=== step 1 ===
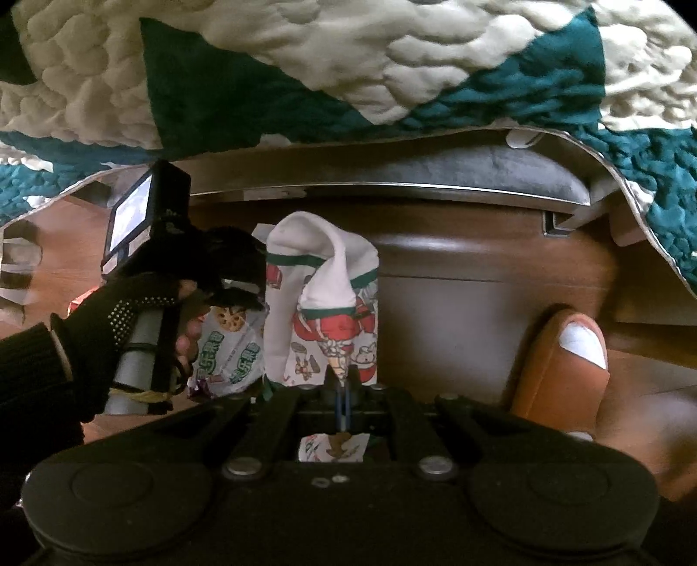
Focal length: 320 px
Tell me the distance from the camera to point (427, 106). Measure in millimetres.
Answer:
126
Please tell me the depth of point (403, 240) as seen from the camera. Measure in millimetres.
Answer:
362
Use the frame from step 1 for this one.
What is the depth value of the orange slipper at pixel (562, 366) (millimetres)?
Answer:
279
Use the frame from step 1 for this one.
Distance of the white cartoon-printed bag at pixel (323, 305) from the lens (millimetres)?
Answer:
125
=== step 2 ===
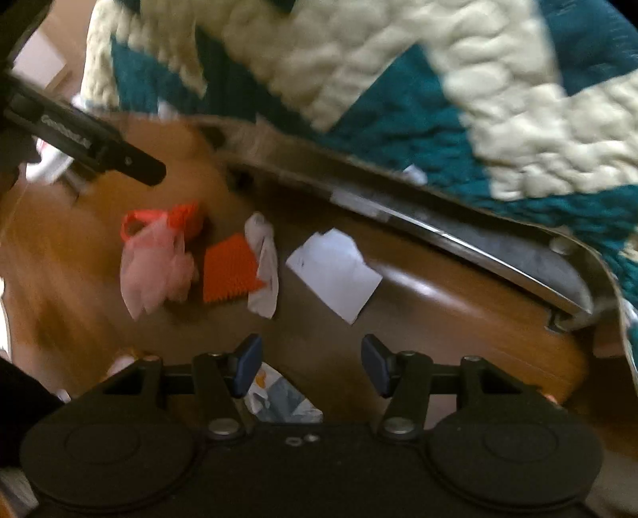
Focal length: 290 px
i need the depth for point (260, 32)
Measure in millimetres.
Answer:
136
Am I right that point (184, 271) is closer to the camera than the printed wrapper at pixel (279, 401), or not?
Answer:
Nope
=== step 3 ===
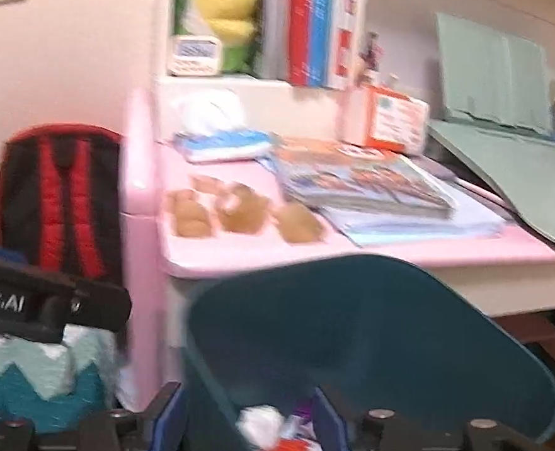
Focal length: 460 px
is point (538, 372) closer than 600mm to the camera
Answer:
Yep
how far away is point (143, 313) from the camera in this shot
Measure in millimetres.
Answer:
462
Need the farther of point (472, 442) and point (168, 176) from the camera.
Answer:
point (168, 176)
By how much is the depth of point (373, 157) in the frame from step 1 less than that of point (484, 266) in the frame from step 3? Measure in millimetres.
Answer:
207
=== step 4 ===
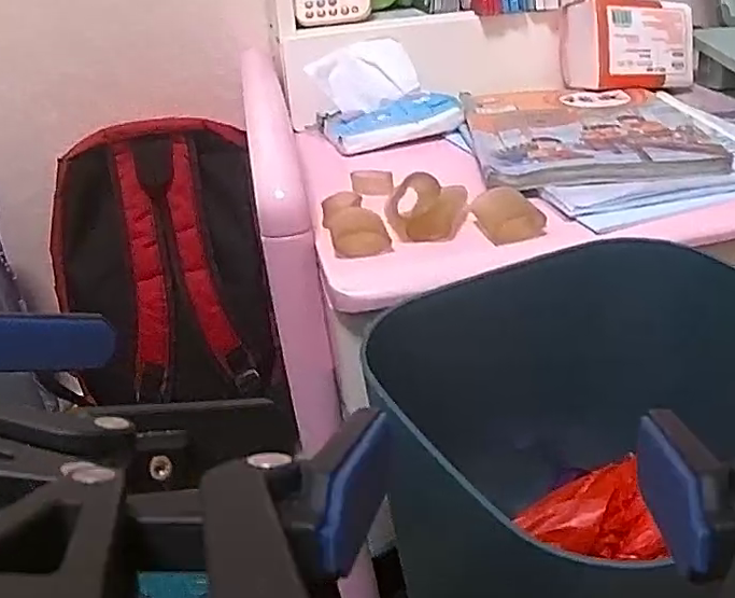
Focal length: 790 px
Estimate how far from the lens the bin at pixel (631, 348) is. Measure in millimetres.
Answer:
493
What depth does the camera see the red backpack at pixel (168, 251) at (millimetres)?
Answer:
945
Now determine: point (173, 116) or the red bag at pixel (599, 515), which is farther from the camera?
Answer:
point (173, 116)
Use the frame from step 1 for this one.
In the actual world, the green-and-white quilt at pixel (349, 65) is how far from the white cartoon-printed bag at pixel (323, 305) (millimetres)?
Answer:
94
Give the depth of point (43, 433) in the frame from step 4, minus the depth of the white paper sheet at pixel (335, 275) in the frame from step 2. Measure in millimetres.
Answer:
-272
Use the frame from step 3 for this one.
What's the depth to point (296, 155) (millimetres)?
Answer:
615
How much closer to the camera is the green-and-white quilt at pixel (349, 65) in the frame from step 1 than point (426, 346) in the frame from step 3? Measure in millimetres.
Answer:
292
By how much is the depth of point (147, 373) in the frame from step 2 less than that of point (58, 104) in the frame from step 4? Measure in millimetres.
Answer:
866
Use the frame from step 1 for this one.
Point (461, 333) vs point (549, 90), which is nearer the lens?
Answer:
point (549, 90)
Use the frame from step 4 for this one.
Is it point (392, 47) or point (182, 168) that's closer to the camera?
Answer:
point (392, 47)
